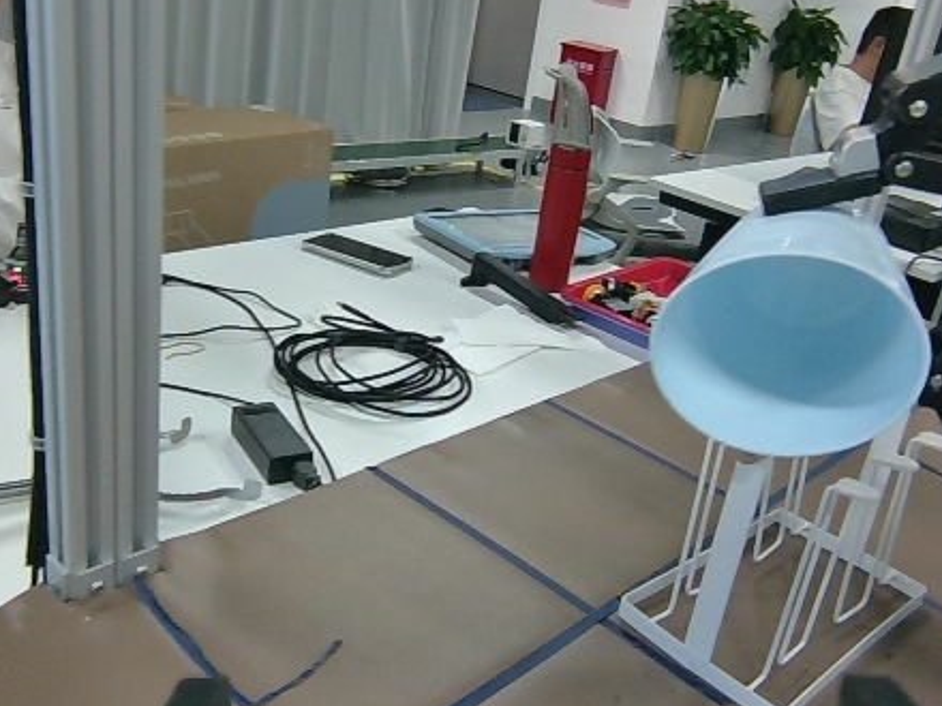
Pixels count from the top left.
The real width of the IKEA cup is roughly 10cm.
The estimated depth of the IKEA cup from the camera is 39cm.
